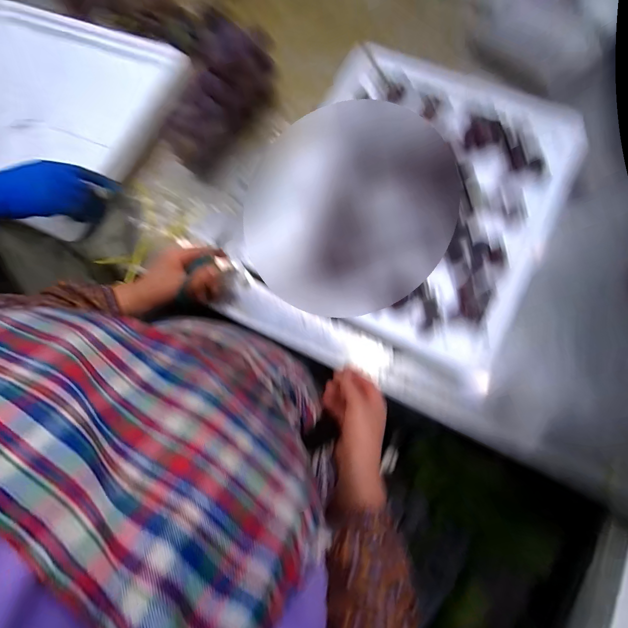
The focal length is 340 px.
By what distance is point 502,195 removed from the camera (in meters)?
0.508

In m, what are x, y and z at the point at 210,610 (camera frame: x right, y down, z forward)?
(-0.044, 0.126, 0.143)

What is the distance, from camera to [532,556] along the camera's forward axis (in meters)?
0.600

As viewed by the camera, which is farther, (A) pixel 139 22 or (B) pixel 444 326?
(A) pixel 139 22

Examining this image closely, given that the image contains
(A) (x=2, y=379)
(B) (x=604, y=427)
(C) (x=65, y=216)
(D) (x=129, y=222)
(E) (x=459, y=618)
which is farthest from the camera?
(E) (x=459, y=618)

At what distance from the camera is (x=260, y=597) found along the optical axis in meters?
0.155

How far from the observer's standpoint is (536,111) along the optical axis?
53.5 cm

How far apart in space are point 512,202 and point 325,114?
1.107ft

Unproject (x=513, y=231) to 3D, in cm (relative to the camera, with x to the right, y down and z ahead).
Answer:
(29.6, -12.3, 49.7)

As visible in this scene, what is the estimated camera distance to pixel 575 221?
0.528m

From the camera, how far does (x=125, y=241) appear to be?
0.555m

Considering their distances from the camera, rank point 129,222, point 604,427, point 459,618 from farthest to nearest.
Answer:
point 459,618 > point 129,222 > point 604,427

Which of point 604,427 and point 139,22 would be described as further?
point 139,22

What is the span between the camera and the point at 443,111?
54.1cm

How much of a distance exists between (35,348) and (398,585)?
349 mm

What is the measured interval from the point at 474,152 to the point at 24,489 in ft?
2.053

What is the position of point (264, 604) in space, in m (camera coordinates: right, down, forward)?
(-0.023, 0.134, 0.155)

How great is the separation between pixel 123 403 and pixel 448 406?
1.344 feet

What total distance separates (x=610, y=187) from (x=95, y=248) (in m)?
0.823

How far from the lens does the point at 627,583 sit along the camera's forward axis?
0.538 metres

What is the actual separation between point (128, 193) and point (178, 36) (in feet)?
1.147

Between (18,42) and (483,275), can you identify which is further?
(18,42)

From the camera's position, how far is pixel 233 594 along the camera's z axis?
5.89 inches
